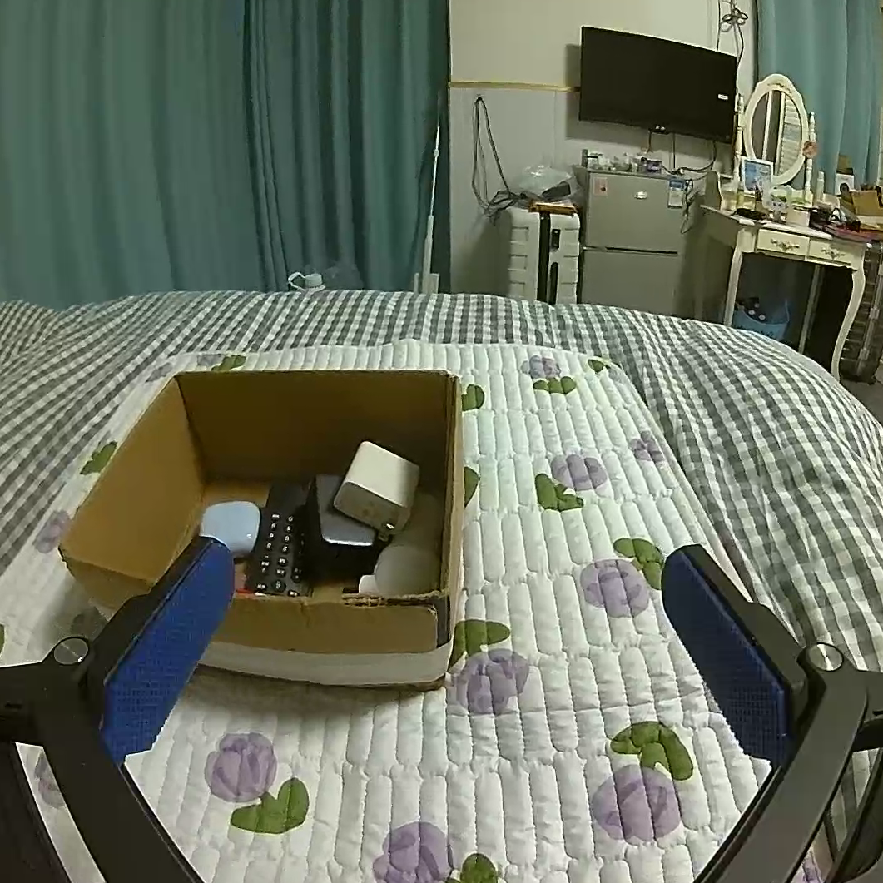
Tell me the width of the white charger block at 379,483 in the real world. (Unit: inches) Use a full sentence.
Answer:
For the white charger block at 379,483, the width is 2 in.
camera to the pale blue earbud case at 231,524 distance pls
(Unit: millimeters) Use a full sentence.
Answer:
The pale blue earbud case at 231,524 sits 350 mm from the camera.
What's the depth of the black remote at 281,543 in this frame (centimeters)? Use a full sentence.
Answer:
The camera sees the black remote at 281,543 at a depth of 34 cm.
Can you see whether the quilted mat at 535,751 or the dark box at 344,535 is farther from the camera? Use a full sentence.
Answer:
Given the quilted mat at 535,751 and the dark box at 344,535, the farther one from the lens is the dark box.
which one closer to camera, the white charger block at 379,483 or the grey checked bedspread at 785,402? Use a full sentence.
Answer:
From the camera's viewpoint, the closer of the white charger block at 379,483 and the grey checked bedspread at 785,402 is the white charger block.
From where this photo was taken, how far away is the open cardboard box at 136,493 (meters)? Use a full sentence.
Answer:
The open cardboard box at 136,493 lies at roughly 0.30 m from the camera.
